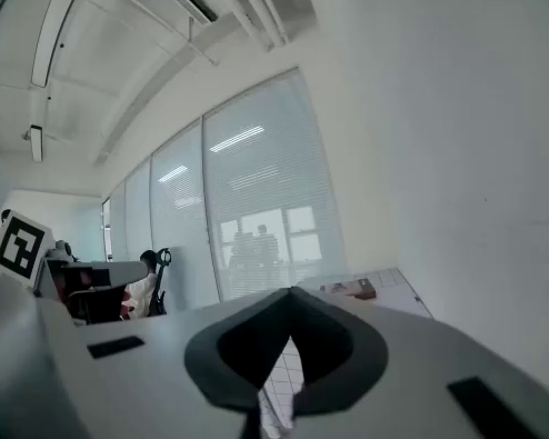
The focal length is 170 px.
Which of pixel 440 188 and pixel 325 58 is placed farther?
pixel 325 58

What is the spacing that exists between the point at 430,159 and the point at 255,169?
3.580ft

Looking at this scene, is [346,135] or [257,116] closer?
[346,135]

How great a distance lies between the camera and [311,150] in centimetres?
102.1

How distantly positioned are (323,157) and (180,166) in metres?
1.466

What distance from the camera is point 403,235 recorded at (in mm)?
590

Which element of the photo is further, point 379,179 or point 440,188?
point 379,179

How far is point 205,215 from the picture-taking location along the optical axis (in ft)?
4.698

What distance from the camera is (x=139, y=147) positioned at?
218.9cm

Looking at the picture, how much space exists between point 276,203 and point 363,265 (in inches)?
26.77

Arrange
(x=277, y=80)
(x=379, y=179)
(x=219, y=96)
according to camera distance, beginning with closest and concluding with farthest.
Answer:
(x=379, y=179) → (x=277, y=80) → (x=219, y=96)

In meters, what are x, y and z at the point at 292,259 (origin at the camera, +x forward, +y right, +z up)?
(1.093, 0.119, -0.266)

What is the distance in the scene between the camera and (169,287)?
175.8 cm

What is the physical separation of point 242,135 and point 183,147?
0.802 meters

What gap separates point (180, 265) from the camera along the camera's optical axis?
1.627 metres

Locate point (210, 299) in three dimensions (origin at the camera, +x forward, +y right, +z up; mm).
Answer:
(1433, -588, -731)

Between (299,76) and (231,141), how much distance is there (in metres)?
0.770

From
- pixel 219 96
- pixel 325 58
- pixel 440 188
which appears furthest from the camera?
pixel 219 96

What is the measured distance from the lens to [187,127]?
1.600 m

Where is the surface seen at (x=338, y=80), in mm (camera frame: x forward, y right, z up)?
(903, 432, 975)

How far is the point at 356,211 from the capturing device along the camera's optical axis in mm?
899

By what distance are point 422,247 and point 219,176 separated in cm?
141.2

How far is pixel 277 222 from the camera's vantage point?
113.9cm
